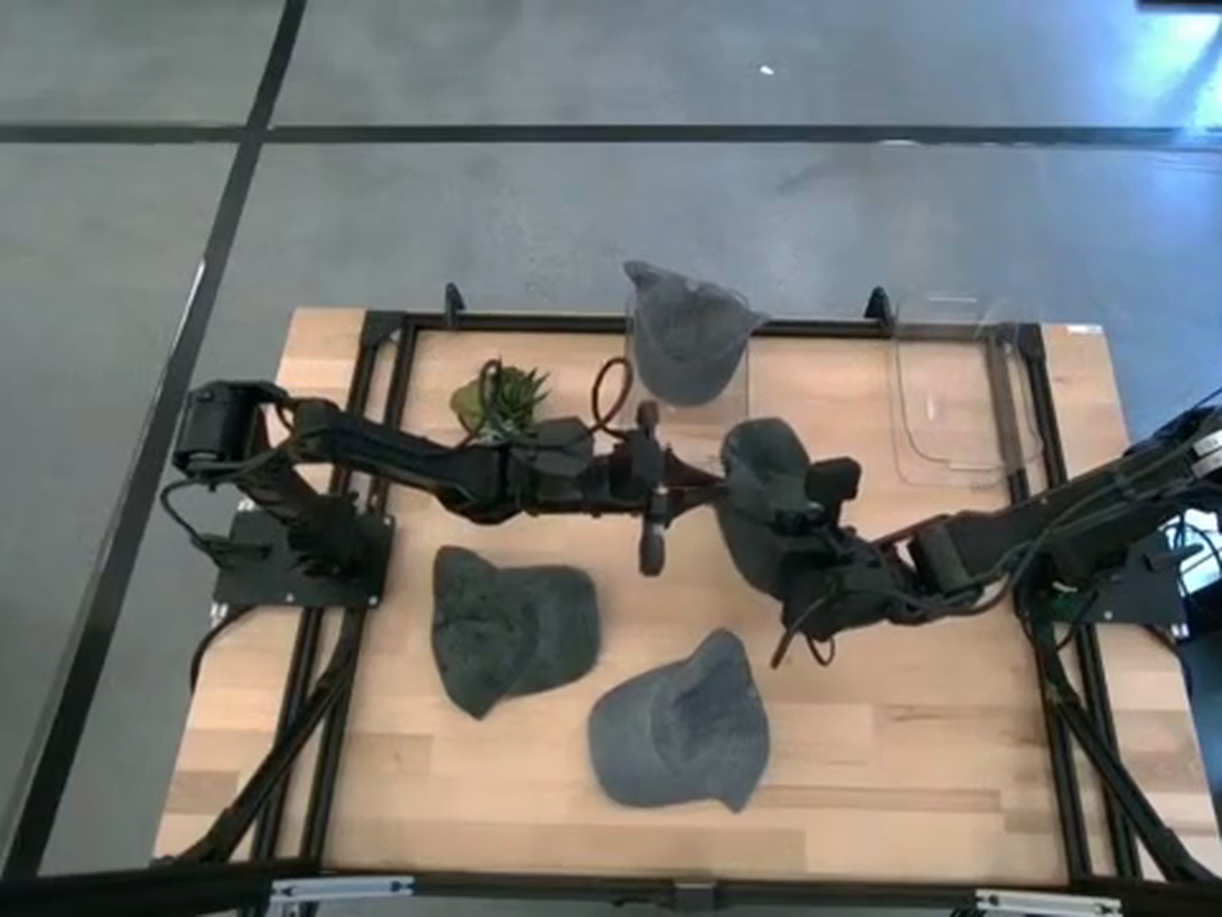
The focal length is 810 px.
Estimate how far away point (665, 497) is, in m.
0.840
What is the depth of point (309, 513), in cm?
85.8
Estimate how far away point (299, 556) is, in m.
0.915
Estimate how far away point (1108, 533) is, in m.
0.856
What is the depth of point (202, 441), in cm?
67.4
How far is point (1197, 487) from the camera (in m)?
0.649
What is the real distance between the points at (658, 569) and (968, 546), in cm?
29.7
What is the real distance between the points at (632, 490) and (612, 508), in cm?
5.1
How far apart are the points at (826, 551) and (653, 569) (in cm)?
17.2
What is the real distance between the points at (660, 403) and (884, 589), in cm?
30.8
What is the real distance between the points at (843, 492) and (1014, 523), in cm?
17.4
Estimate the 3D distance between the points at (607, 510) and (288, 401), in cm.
31.5
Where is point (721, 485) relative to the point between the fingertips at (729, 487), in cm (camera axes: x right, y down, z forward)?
-0.8, -0.3, -0.1
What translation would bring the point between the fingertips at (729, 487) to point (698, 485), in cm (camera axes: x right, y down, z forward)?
-3.3, -0.3, 0.4
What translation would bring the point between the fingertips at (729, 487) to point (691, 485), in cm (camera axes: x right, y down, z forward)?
-4.1, -0.3, 0.6
